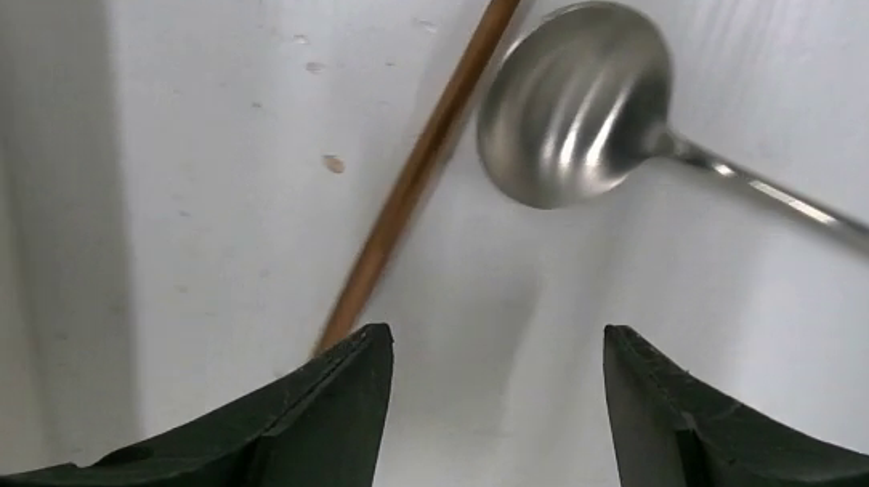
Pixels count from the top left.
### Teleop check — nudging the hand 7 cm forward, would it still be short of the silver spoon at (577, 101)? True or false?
false

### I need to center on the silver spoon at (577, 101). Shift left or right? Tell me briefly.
Right, judging by the image.

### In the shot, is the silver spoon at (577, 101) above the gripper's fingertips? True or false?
True.

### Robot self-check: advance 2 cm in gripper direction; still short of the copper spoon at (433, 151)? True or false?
true

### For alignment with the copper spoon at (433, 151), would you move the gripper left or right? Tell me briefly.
Looks like left.

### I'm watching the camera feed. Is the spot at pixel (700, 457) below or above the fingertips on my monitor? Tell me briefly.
The spot at pixel (700, 457) appears below the fingertips in the picture.

